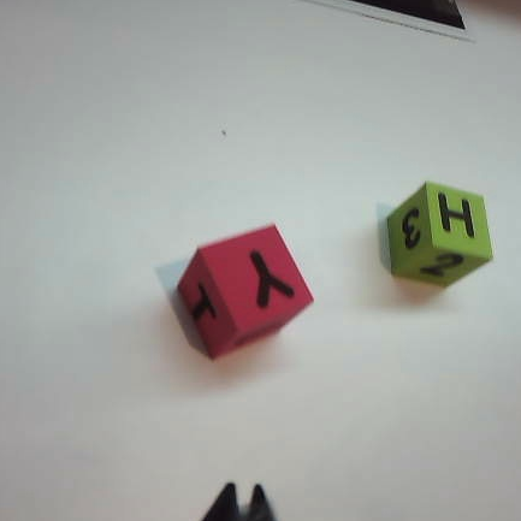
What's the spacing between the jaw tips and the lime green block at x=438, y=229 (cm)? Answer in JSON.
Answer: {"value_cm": 30.0}
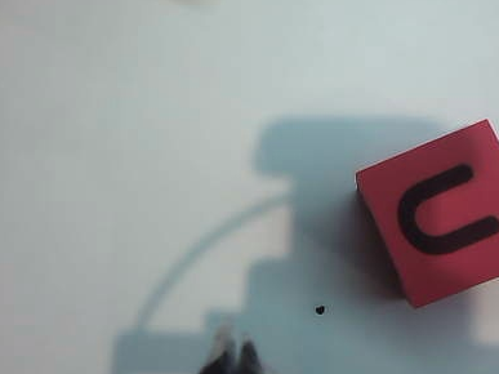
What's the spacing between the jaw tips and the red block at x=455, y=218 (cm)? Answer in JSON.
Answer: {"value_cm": 12.1}
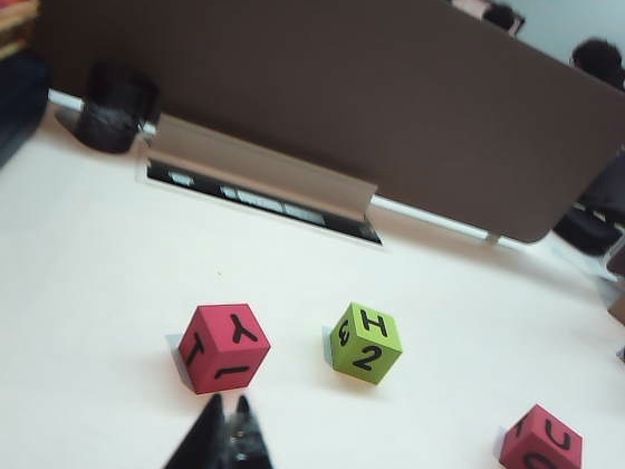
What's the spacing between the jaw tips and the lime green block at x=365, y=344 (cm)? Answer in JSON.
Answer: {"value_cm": 41.1}
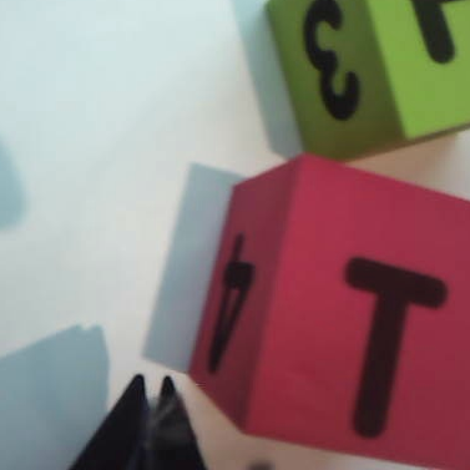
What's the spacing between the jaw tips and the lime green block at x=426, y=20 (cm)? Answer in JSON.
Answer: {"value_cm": 9.1}
